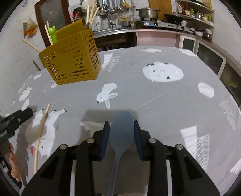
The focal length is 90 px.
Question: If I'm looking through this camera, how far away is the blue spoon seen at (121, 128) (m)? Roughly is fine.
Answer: approx. 0.11 metres

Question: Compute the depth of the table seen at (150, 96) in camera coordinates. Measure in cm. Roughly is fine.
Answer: approx. 17 centimetres

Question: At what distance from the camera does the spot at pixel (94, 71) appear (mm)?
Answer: approx. 227 millimetres

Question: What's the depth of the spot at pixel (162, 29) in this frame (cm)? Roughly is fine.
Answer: approx. 74 centimetres

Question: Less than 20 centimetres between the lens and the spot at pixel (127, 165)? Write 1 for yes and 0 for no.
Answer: 1

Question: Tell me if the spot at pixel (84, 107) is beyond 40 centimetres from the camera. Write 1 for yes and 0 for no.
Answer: 0

